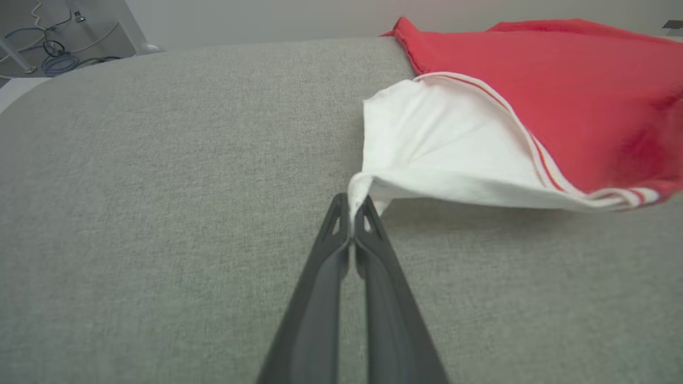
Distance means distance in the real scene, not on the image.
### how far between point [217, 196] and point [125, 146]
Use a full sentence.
The distance of point [217, 196] from point [125, 146] is about 8.8 centimetres.

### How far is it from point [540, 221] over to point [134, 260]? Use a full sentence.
Going straight from point [540, 221] to point [134, 260] covers 22.5 centimetres.

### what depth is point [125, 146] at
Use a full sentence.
Point [125, 146] sits 17.8 centimetres from the camera.

